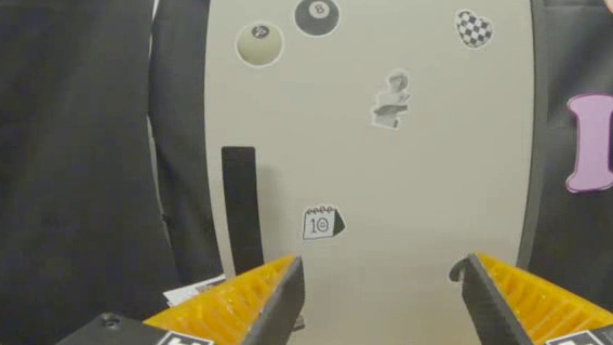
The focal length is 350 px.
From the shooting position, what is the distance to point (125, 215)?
3.629 feet

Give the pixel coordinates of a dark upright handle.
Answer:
(240, 207)

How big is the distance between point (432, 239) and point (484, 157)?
4.86 inches

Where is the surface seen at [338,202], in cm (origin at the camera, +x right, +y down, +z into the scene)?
(3.2, 3.5, 35.4)

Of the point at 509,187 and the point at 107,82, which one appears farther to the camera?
the point at 107,82

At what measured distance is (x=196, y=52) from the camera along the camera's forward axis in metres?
1.117

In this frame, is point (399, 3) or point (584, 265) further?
point (584, 265)

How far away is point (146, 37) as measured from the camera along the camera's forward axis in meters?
1.099

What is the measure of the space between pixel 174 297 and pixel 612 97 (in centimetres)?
130.6

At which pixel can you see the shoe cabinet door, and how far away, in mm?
(371, 142), 343 mm

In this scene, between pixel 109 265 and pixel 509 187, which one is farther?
pixel 109 265

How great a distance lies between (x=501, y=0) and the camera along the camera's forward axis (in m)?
0.318

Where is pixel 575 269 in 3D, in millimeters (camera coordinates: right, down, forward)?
(805, 385, 833)

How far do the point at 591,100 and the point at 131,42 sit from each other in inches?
58.08

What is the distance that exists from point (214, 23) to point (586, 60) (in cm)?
96.1

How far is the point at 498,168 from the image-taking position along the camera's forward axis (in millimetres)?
368

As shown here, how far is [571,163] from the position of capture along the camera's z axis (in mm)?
781

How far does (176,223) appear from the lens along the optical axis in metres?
1.214

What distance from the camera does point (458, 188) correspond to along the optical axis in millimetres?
368
